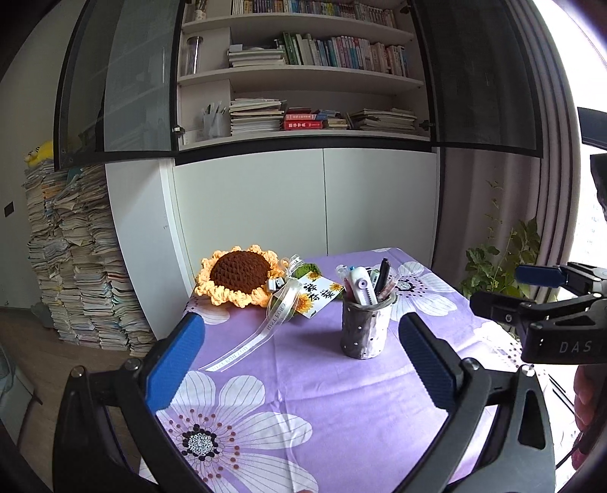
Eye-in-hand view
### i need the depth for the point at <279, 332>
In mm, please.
375

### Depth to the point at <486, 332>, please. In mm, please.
300

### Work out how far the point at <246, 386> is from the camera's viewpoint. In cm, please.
26.7

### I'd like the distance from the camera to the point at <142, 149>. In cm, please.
45.1

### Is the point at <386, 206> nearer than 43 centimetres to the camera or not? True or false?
false

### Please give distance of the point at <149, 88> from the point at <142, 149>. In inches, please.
8.2

